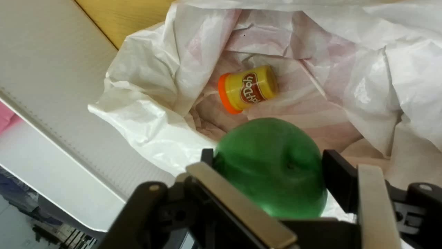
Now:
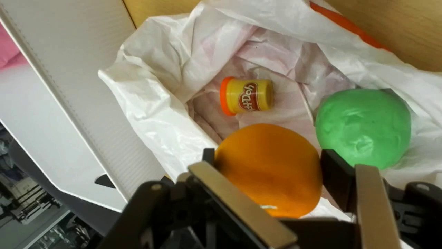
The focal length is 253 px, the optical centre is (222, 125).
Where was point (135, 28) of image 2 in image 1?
[117, 51]
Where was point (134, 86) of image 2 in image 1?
[128, 111]
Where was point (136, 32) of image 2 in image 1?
[118, 55]
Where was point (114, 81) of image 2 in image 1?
[106, 112]
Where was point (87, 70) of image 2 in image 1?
[81, 107]
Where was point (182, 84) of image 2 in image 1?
[179, 95]
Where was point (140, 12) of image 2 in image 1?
[118, 35]
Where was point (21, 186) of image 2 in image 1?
[64, 230]
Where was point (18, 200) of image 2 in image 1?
[66, 243]
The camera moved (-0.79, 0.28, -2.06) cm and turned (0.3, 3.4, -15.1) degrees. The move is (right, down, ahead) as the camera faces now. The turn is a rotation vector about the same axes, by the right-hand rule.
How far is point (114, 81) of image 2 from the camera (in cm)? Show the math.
Same point in image 1: (106, 112)
Lens distortion: small
Without the rotation = (106, 112) rotated by (-0.3, -3.4, 15.1) degrees = (95, 80)
Parallax in x = 95 - 114 = -19 px
Pixels from centre = 95 - 222 = -127 px
Depth = (focal length * move right - pixels from centre * move ahead) / parallax = (253 * (-0.79) - (-127) * (-2.06)) / (-19) = (-199.87 - 261.62) / (-19) = -461.49 / (-19) = 24.3 cm
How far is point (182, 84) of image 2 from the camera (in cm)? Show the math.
Same point in image 1: (179, 95)
Lens distortion: small
Without the rotation = (179, 95) rotated by (-0.3, -3.4, 15.1) degrees = (173, 84)
Parallax in x = 173 - 182 = -9 px, too small to triangulate
Depth by eye: about 32.6 cm
